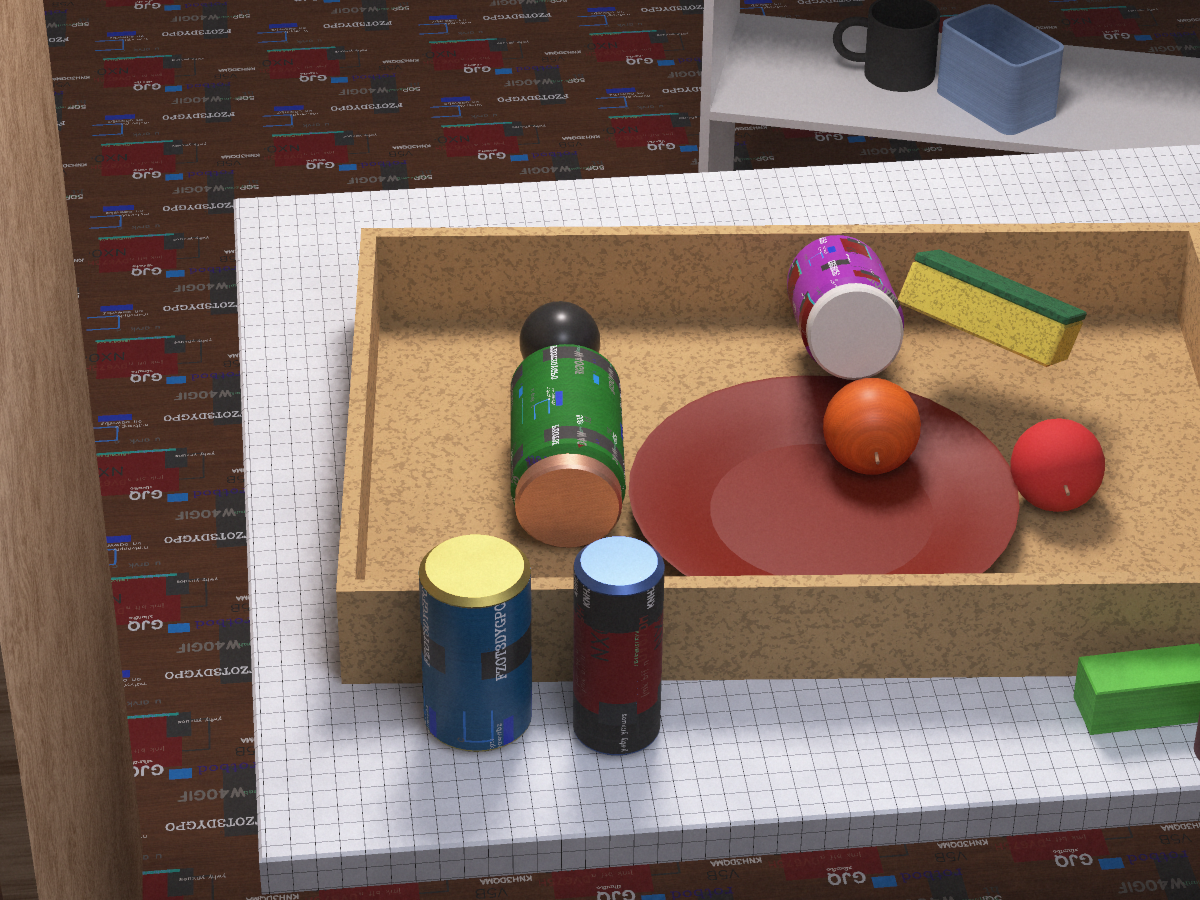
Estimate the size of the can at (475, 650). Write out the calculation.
True size ≈ 13.3 cm
Endpoints: (474, 535), (477, 751)
Size in the image = √((477 - 474)² + (751 - 535)²) = 216 px
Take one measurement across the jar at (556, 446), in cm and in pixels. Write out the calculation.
True size ≈ 7.4 cm
Endpoints: (510, 446), (623, 446)
Size in the image = 623 - 510 = 113 px
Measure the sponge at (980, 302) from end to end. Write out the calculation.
True size ≈ 12.0 cm
Endpoints: (909, 272), (1074, 342)
Size in the image = √((1074 - 909)² + (342 - 272)²) = 179 px
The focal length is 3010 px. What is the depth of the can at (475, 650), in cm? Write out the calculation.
Distance from the camera = focal length × true size / size in the image = 3010 × 13.3 / 216 = 185.3 cm
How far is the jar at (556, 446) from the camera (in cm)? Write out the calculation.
Distance from the camera = focal length × true size / size in the image = 3010 × 7.4 / 113 = 197.1 cm
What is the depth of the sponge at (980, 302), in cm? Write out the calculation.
Distance from the camera = focal length × true size / size in the image = 3010 × 12.0 / 179 = 201.8 cm
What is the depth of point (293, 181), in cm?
361.3
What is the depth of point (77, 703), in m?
2.096
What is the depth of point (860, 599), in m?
1.835
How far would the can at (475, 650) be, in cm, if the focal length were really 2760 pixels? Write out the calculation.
Distance from the camera = focal length × true size / size in the image = 2760 × 13.3 / 216 = 169.9 cm
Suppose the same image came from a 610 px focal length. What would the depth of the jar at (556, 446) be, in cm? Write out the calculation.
Distance from the camera = focal length × true size / size in the image = 610 × 7.4 / 113 = 39.9 cm
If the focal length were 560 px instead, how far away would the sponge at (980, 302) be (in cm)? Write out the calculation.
Distance from the camera = focal length × true size / size in the image = 560 × 12.0 / 179 = 37.5 cm
